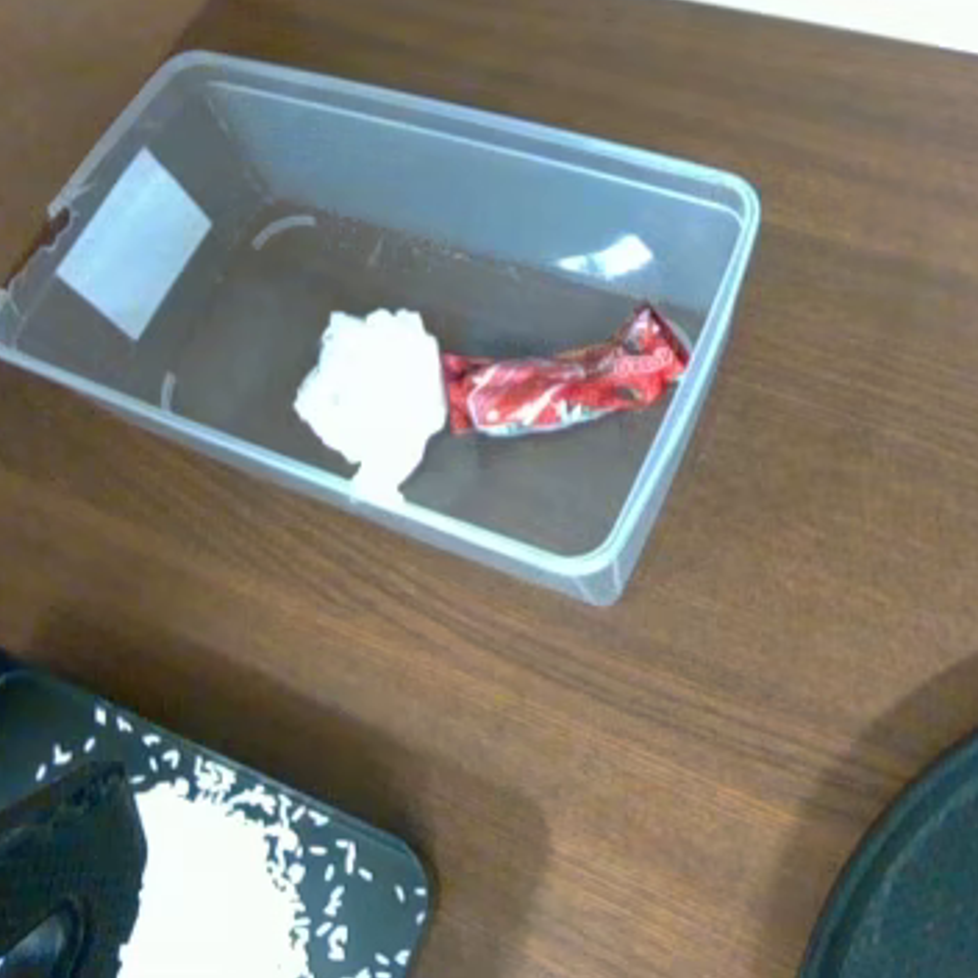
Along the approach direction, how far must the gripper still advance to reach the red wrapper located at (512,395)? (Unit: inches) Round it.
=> 13
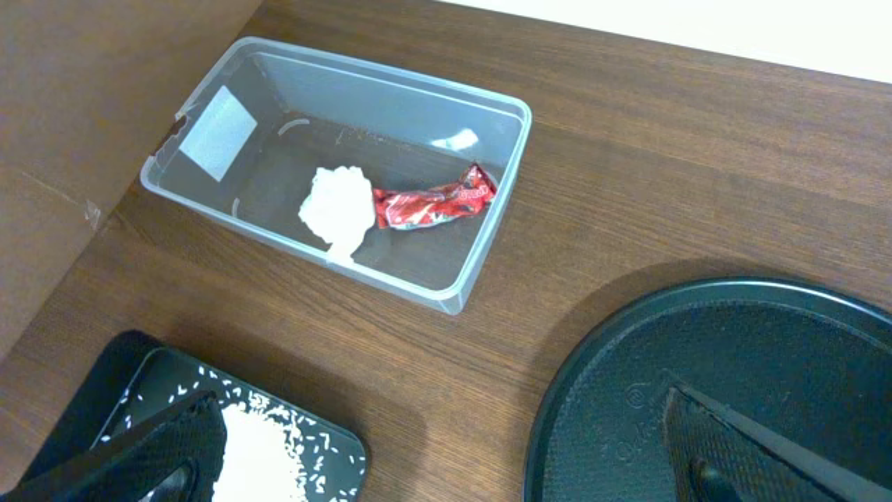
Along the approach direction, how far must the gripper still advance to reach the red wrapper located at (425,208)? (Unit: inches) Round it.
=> 13
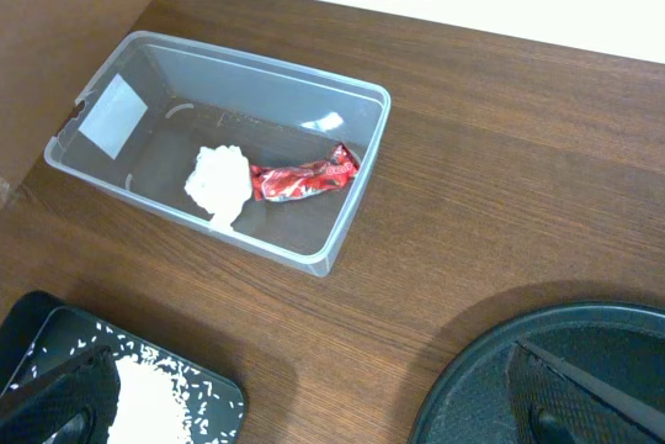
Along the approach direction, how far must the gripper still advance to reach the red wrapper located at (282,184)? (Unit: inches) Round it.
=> 13
